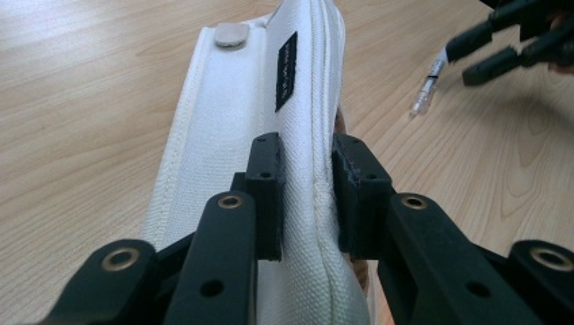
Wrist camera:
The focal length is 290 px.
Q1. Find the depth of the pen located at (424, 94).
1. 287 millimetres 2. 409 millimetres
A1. 1

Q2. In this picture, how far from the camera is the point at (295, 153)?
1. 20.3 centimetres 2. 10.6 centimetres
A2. 2

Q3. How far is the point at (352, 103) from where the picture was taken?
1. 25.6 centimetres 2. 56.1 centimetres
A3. 1

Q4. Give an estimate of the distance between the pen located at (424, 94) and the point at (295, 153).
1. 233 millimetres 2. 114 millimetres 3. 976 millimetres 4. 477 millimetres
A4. 1

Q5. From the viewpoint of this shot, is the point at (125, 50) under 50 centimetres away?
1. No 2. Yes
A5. 2

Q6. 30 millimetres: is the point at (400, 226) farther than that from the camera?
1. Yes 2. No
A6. 1

